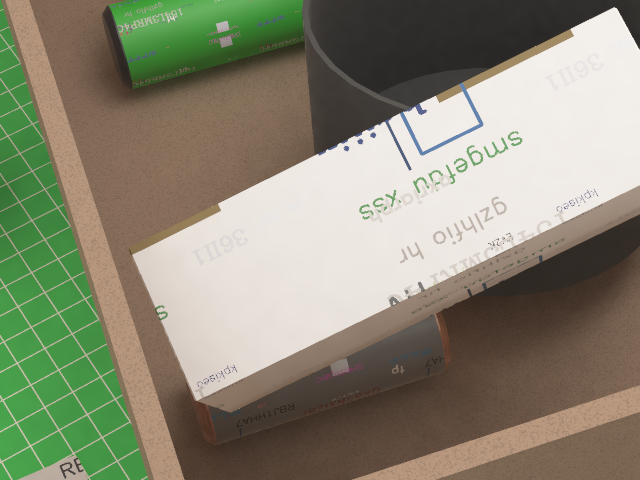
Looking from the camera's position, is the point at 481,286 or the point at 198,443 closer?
the point at 481,286

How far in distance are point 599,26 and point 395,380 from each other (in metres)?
0.235

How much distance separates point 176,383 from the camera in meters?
0.836

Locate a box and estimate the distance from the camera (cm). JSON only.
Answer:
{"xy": [402, 218], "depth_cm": 64.6}

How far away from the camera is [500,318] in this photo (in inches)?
33.50

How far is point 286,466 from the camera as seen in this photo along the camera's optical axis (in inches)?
31.58

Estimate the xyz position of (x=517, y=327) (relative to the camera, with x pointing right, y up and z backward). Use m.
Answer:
(0.108, -0.048, -0.847)

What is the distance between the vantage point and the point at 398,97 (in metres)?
0.916

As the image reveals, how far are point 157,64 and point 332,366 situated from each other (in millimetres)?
252

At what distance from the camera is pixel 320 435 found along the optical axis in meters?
0.812

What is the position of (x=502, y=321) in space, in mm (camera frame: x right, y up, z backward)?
(100, -45, -850)

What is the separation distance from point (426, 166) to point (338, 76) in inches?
4.68

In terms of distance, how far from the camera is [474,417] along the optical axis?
814 mm

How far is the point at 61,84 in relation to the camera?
3.192 feet

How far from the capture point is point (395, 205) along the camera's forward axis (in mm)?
647

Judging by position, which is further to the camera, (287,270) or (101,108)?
(101,108)

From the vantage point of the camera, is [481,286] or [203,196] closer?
[481,286]

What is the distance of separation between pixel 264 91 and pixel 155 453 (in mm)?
433
